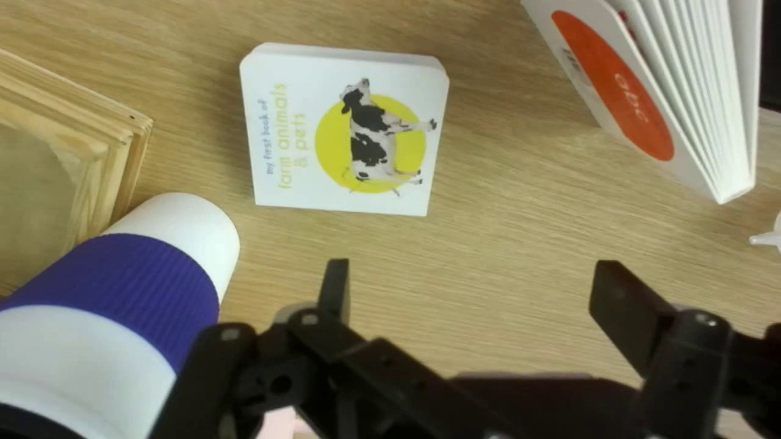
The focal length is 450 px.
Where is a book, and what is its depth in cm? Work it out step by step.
Pixel: (345, 105)
Edge pixels: (245, 122), (439, 138)
Apparent size = √((439 − 245)² + (138 − 122)²) = 195 px
Real size ≈ 10.0 cm
Distance = focal length × real size / apparent size = 450 × 10.0 / 195 = 23.1 cm
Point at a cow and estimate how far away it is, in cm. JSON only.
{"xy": [375, 125], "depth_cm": 22.8}
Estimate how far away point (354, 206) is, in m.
0.259
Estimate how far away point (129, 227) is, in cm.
22.5
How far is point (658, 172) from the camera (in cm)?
27.1
